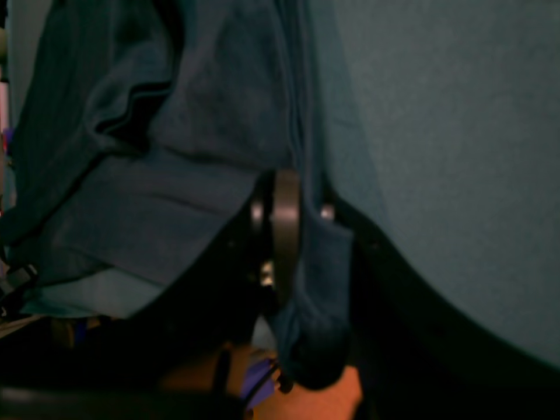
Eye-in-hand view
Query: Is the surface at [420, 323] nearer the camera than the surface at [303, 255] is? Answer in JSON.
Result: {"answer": true}
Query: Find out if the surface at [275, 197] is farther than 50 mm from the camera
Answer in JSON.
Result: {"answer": true}
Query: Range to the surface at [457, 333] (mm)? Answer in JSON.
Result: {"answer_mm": 53}
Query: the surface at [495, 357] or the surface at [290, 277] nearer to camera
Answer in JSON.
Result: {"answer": "surface at [495, 357]"}
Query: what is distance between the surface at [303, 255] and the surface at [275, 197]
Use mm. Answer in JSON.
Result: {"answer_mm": 19}
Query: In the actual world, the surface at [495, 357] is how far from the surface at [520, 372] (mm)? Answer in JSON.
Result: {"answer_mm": 4}
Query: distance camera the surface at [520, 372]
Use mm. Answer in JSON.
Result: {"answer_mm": 45}
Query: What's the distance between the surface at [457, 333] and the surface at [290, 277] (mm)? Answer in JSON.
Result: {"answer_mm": 49}
